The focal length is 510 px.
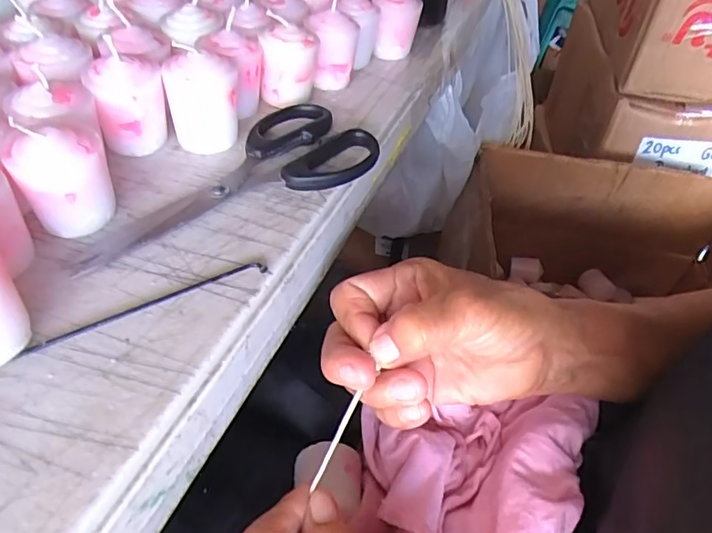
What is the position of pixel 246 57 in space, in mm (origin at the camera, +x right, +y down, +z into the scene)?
(-64, -122, 301)

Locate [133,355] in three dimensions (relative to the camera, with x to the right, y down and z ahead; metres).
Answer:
(-0.086, 0.035, 0.200)

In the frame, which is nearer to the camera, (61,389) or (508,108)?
(61,389)

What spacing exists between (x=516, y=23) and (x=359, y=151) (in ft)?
1.438

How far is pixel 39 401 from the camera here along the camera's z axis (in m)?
0.182

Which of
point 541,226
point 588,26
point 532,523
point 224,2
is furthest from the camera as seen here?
point 588,26

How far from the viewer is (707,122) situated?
66.2 centimetres

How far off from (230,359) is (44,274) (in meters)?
0.091

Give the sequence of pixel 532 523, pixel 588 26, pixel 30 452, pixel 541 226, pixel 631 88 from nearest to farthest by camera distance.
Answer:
pixel 30 452 < pixel 532 523 < pixel 631 88 < pixel 541 226 < pixel 588 26

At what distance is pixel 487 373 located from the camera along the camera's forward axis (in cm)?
25.4

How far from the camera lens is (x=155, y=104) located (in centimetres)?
27.5

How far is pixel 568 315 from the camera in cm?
25.7

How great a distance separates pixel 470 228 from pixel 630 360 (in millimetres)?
347

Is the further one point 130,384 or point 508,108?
point 508,108

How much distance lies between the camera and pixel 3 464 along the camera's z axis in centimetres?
16.6

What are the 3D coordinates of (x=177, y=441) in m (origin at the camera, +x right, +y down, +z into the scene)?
(-0.065, 0.064, 0.188)

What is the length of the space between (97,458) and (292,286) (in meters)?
0.112

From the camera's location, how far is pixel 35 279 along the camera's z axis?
0.726 feet

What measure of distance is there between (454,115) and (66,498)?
1.470 ft

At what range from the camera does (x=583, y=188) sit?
68.9cm

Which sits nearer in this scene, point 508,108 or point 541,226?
point 508,108

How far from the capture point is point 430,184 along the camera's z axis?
0.625 meters

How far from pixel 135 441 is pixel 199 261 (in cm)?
8.7
